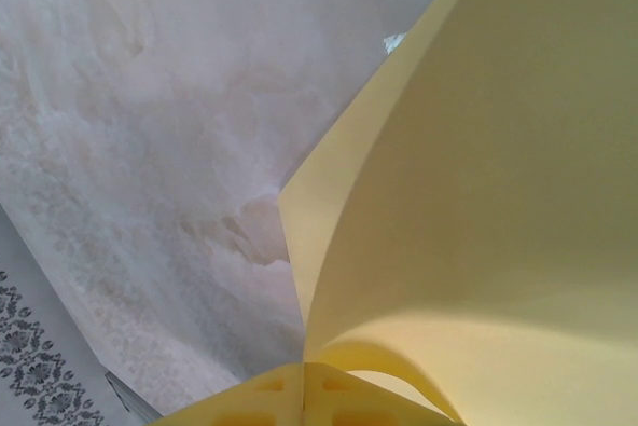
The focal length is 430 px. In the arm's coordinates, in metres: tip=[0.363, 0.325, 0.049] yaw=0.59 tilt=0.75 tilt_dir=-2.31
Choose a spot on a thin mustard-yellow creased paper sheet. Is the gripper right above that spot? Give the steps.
Thin mustard-yellow creased paper sheet: pixel (465, 217)
Going straight down, the gripper lands at: (396, 295)
Offset right in the picture: about 0.013 m
Offset up in the picture: about 0.031 m
Picture right, in the arm's axes = (cos(yaw), sin(yaw)) = (cos(0.59), sin(0.59)) = (0.831, 0.556)
Picture up, in the arm's axes = (-sin(yaw), cos(yaw)) = (-0.556, 0.831)
Move = offset right * picture right + offset up * picture up = 0.013 * (0.831, 0.556) + 0.031 * (-0.556, 0.831) = (-0.006, 0.033) m
New position = tip + move = (0.363, 0.325) + (-0.006, 0.033) = (0.357, 0.358) m
Length of the move = sqrt((-0.006)^2 + 0.033^2) = 0.034 m
Lined up (within 0.02 m)? 0.034 >= 0.02, so no
